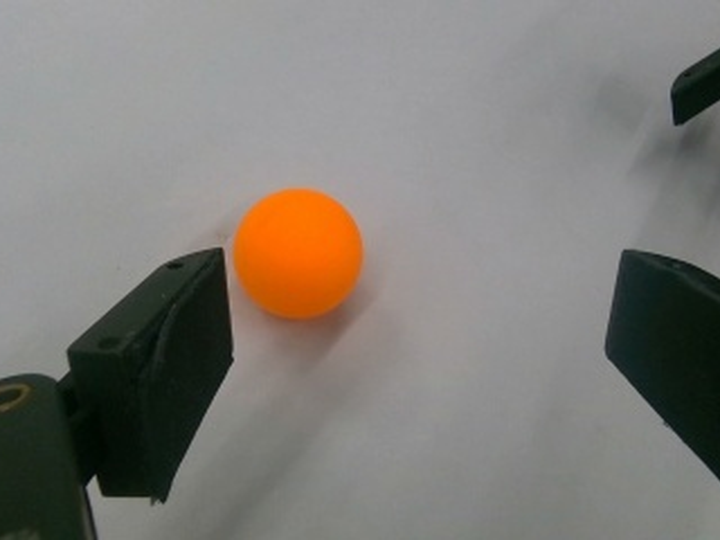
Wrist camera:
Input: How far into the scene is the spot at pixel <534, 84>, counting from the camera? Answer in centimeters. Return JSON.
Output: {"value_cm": 26}
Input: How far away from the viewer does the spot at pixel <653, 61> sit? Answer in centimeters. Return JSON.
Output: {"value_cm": 29}
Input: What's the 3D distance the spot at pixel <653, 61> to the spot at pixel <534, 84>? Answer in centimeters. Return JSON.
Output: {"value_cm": 10}
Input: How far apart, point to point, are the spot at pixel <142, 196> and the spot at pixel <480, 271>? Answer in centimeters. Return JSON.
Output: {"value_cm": 13}
